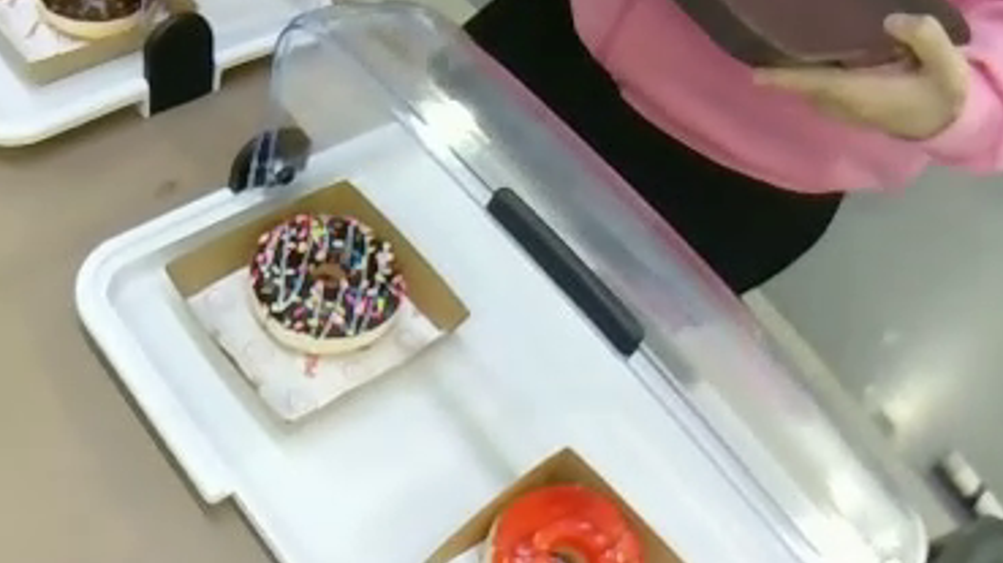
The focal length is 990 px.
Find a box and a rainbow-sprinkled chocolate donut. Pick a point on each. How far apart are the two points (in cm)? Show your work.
Box: at (564, 469), depth: about 55.5 cm
Rainbow-sprinkled chocolate donut: at (327, 284), depth: about 58.7 cm
Offset in the image plane: about 17.4 cm
Depth offset = 58.7 - 55.5 = 3.2 cm
Distance = sqrt(offset in the image plane^2 + depth offset^2) = sqrt(17.4^2 + 3.2^2) = 17.7 cm
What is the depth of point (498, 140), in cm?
46.1
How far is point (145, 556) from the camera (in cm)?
51.9
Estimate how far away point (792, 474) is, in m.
0.40
